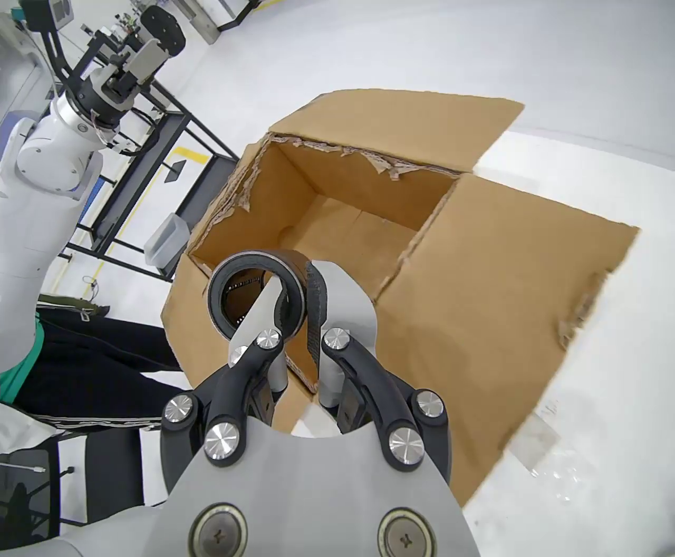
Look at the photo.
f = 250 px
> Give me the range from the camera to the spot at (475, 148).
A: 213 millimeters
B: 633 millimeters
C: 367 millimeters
A
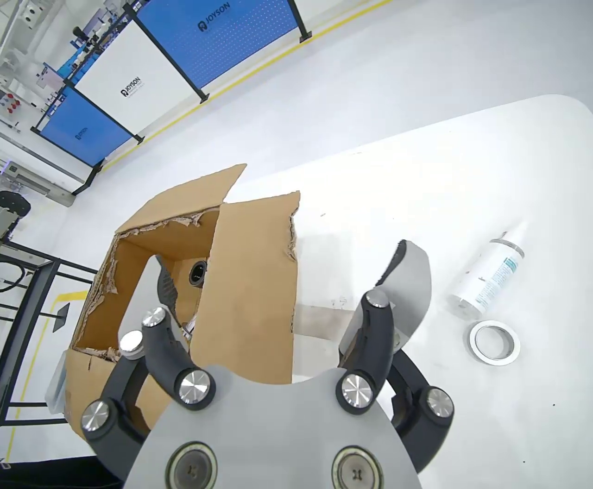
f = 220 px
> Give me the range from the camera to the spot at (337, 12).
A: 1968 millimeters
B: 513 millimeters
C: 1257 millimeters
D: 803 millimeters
A
